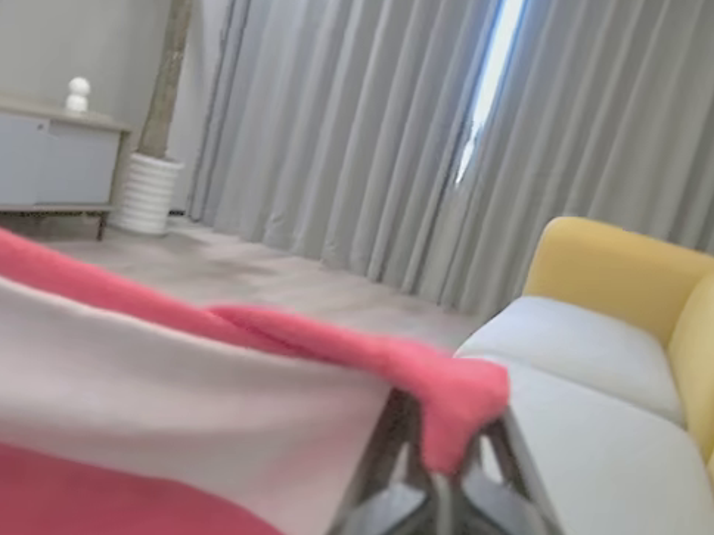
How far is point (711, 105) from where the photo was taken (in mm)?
3236

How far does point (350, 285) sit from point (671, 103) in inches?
68.06

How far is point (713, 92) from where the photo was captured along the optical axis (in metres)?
3.232

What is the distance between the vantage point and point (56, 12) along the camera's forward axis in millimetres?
3006

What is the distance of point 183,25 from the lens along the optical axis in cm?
340.5

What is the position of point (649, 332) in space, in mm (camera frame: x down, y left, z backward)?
(234, -1063, -2550)

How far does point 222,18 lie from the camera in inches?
156.27

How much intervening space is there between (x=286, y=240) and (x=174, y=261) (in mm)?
936

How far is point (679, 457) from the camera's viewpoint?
1210mm

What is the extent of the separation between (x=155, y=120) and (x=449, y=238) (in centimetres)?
146.9

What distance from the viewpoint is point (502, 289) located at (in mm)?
3608

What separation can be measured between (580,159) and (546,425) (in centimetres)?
252.7

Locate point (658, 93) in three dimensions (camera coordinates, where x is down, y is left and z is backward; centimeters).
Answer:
(-80.3, -139.0, -331.5)

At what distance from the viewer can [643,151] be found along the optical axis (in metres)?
3.349

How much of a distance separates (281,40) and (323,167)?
684 millimetres

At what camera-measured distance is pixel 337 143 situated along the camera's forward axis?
3.883 meters

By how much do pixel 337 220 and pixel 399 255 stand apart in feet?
1.259

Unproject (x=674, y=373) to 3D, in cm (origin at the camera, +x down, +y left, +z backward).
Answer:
(30.8, -92.6, -202.7)
